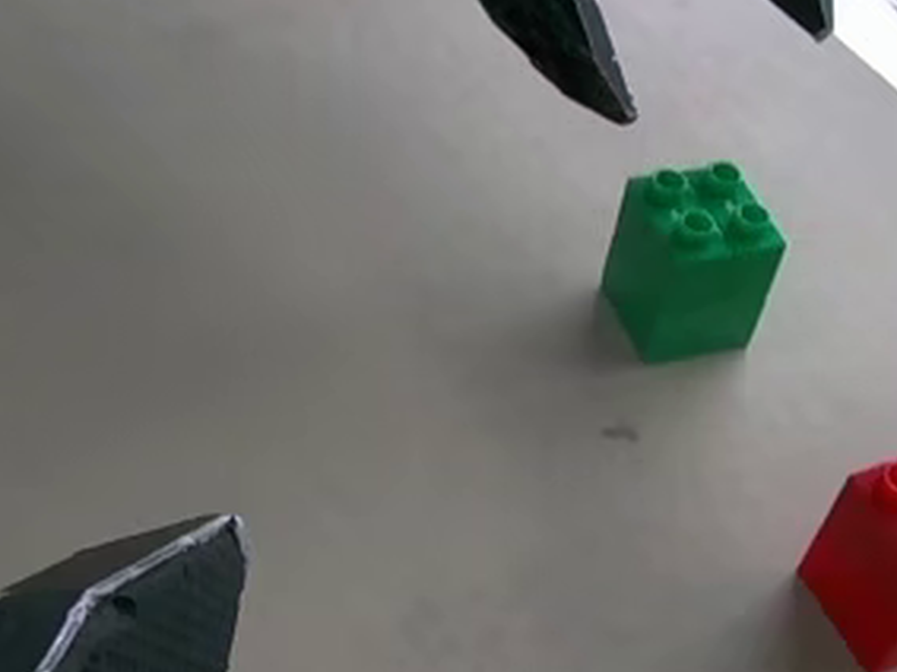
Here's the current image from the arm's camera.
Prompt: Looking at the picture, what's the actual width of the green cube? (in mm) Tell me briefly.
Response: Something like 45 millimetres.

